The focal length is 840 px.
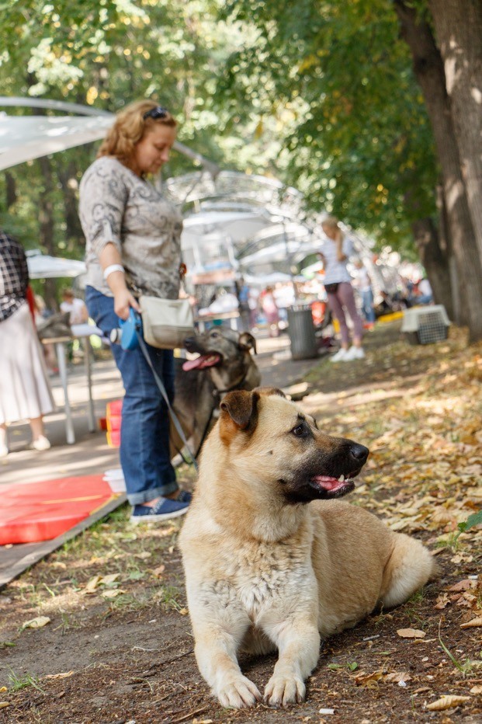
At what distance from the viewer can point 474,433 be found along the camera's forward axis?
24.2 feet

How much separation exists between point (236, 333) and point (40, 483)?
2385 millimetres

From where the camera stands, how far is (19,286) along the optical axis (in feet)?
30.3

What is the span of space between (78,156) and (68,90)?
4.27 meters

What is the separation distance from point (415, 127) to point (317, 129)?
2.53 meters

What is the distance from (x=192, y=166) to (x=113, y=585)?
105 ft

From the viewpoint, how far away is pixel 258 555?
335 cm

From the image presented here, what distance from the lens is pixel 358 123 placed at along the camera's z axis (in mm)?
16078

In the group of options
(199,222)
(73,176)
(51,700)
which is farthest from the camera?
(73,176)

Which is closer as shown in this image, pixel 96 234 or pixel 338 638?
pixel 338 638

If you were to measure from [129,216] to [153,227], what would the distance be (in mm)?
193

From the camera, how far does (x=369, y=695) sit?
2895 millimetres

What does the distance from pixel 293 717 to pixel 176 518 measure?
354 cm

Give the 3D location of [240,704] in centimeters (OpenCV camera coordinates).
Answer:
(0, 118, 291)

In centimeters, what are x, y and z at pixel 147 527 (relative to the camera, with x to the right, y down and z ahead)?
(-68, 121, 615)

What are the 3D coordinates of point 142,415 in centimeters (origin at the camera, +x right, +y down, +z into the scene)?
(-72, 39, 613)

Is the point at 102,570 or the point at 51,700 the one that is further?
the point at 102,570

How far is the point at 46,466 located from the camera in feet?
29.7

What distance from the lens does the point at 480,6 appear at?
31.6 ft

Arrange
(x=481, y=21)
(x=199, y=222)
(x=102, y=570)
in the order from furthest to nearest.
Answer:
(x=199, y=222) > (x=481, y=21) > (x=102, y=570)

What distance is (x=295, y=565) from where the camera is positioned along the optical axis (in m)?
3.34

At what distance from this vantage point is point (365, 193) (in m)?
19.8
